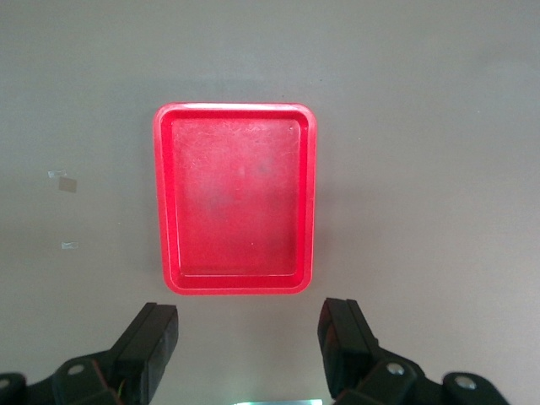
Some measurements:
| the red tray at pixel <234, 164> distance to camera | 567 mm |
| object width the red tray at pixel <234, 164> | 261 mm |
